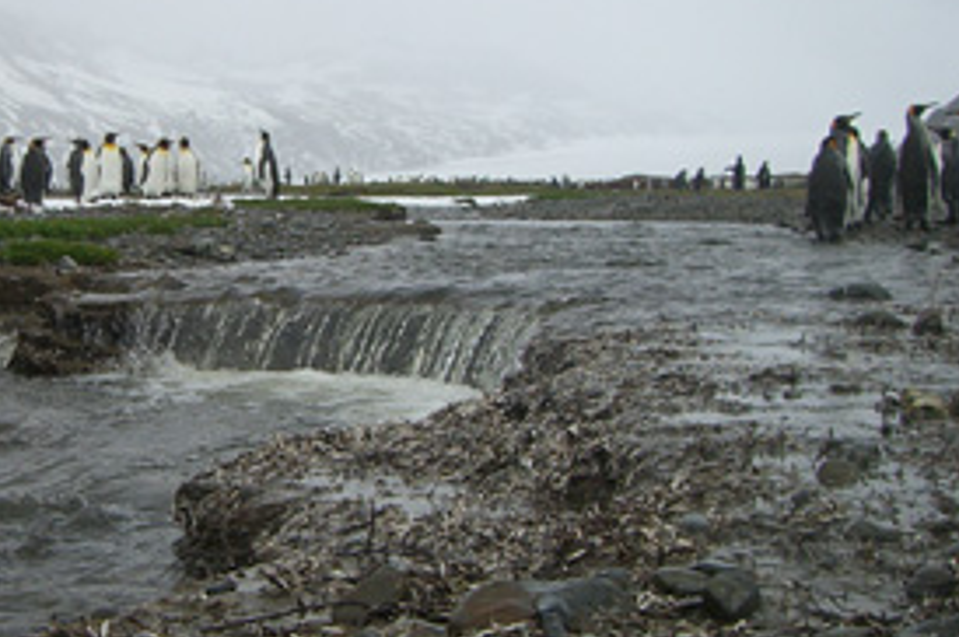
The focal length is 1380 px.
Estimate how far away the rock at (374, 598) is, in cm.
191.5
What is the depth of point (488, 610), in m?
1.82
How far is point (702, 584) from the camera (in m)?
1.79
